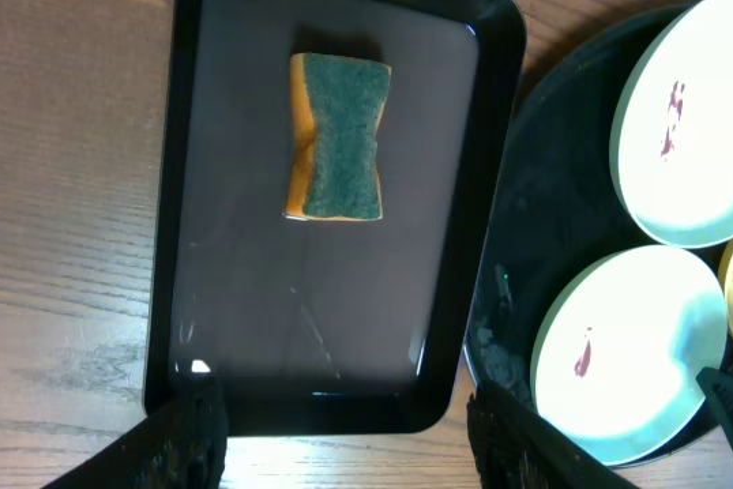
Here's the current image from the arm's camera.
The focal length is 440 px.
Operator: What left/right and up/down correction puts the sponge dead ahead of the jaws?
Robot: left: 0.5 cm; up: 1.7 cm
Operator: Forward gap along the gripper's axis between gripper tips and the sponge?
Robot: 17.8 cm
